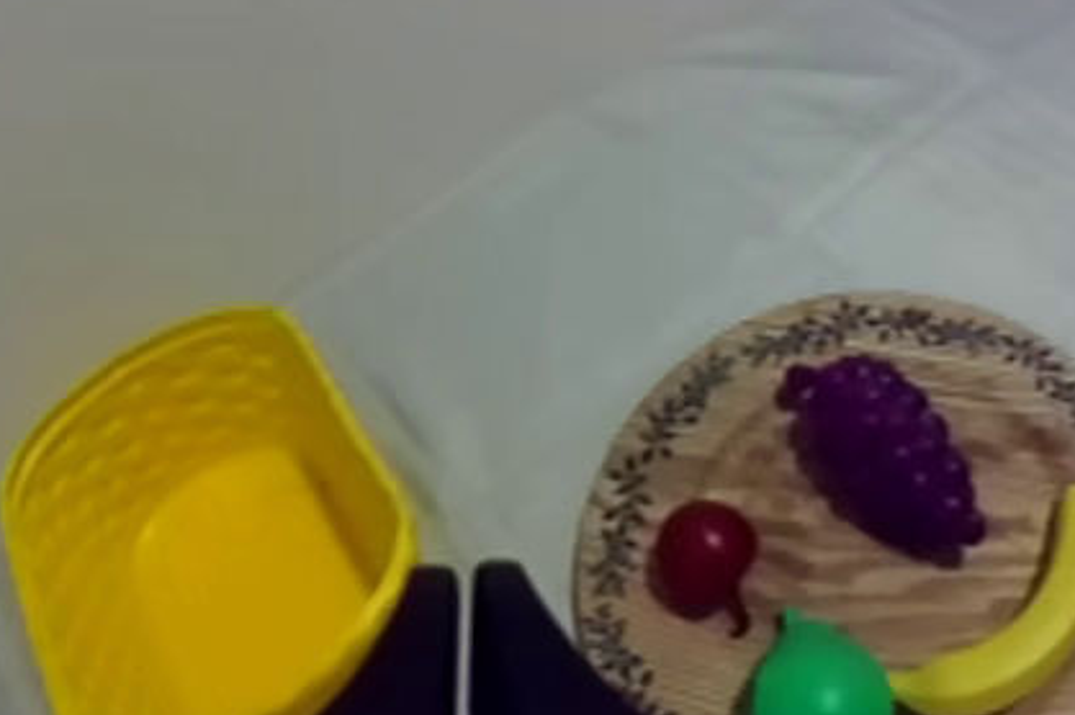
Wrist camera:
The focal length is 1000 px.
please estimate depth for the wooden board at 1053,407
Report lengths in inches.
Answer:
19
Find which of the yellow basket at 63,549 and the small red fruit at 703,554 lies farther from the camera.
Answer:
yellow basket
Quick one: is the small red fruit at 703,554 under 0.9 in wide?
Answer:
no
